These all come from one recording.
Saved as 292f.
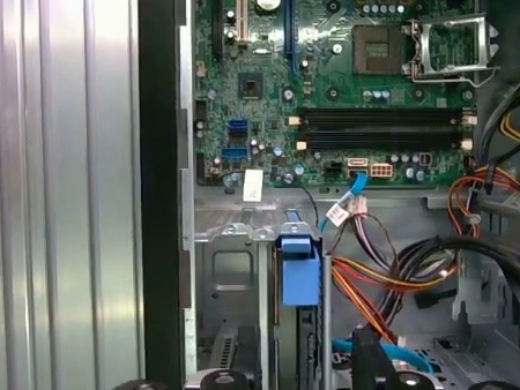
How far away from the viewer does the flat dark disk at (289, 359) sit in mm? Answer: 270 mm
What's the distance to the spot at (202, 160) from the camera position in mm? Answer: 394 mm
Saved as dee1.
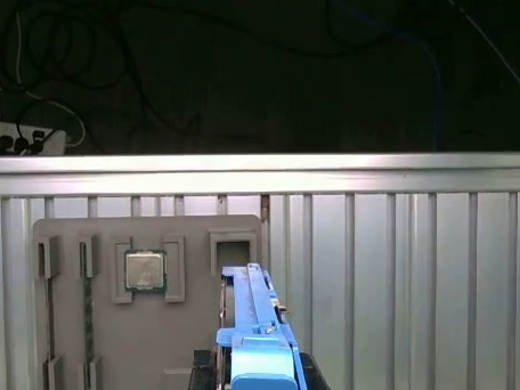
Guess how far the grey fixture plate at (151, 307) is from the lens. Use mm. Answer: 402 mm
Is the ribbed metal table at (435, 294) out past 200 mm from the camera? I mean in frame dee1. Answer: yes
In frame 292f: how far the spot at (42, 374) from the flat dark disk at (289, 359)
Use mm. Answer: 281 mm
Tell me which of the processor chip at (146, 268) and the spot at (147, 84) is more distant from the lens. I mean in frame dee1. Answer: the spot at (147, 84)
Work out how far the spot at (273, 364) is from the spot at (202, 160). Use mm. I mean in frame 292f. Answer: 186 mm
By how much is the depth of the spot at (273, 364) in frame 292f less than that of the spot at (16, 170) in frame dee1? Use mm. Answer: 126 mm
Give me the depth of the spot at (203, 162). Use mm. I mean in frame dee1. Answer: 416 mm
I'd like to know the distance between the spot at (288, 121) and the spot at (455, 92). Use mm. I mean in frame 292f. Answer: 150 mm
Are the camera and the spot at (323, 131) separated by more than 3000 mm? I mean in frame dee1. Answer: no
